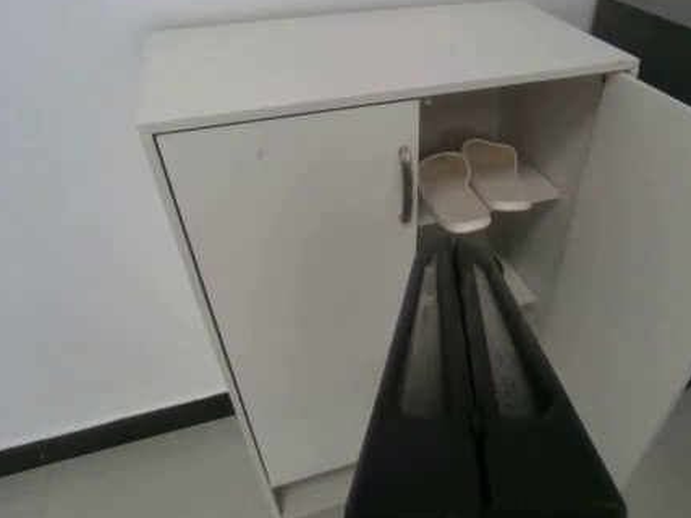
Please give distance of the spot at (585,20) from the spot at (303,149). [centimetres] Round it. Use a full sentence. The actual distance between the spot at (585,20) and the spot at (303,149) is close to 64 cm.
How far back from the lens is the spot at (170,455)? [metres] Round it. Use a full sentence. Seen from the camera, the spot at (170,455) lies at a depth of 1.18 m.
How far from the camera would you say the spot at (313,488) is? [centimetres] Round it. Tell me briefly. The spot at (313,488) sits 108 cm from the camera.
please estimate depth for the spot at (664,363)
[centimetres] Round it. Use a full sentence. The distance between the lens and the spot at (664,363) is 66 cm.
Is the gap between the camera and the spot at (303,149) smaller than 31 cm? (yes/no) No
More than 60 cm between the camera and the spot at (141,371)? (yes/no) Yes
